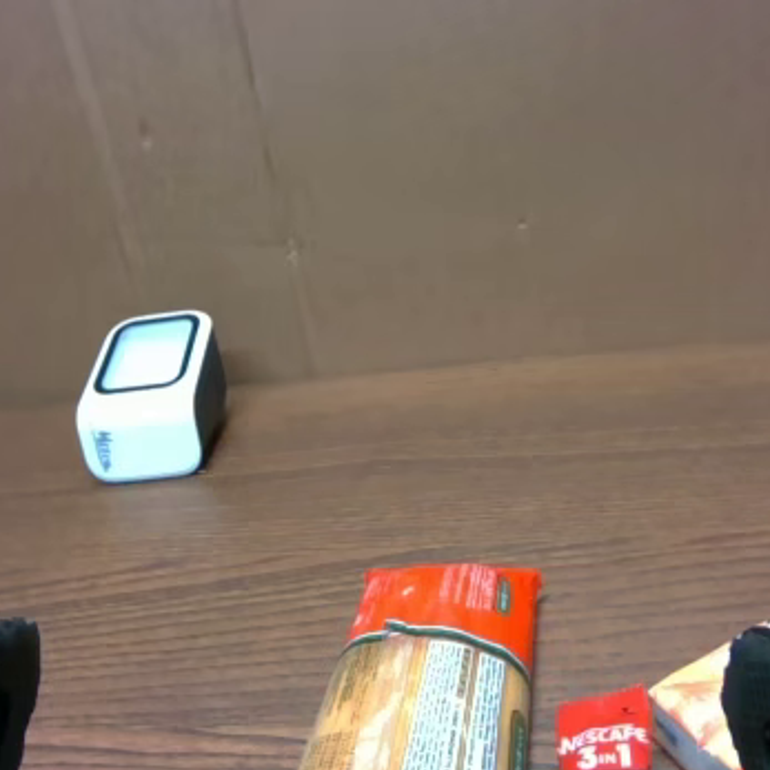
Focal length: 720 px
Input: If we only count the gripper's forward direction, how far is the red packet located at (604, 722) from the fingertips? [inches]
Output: 4.2 in
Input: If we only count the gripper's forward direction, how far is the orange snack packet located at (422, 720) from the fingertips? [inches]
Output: 4.5 in
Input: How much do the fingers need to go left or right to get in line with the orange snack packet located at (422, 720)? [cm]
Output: right by 1.3 cm
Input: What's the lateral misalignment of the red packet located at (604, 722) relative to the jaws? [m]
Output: right by 0.076 m
